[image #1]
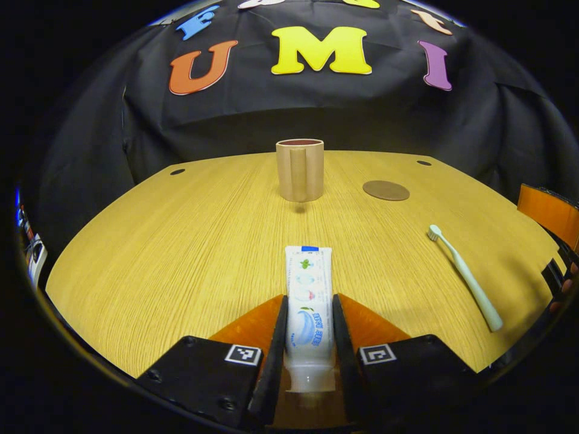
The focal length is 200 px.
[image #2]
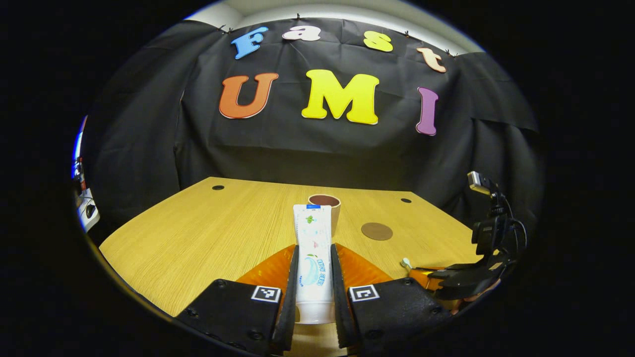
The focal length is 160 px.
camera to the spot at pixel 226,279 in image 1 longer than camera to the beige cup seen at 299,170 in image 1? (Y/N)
N
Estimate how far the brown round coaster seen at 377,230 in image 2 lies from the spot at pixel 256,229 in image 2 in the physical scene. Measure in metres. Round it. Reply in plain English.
I'd say 0.30 m.
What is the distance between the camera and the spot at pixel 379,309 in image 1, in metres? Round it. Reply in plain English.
It's 0.13 m away.
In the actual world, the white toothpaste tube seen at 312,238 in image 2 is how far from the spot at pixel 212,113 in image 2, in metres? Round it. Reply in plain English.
Around 0.86 m, point to point.
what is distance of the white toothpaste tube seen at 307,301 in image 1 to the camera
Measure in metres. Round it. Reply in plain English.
Around 0.12 m.
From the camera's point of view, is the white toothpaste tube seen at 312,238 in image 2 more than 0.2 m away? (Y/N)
N
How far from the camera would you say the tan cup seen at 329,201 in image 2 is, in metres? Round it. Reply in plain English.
0.36 m from the camera.
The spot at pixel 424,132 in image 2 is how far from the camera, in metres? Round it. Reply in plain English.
Maybe 0.63 m.
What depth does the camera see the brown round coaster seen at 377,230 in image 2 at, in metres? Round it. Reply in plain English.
It's 0.38 m away.
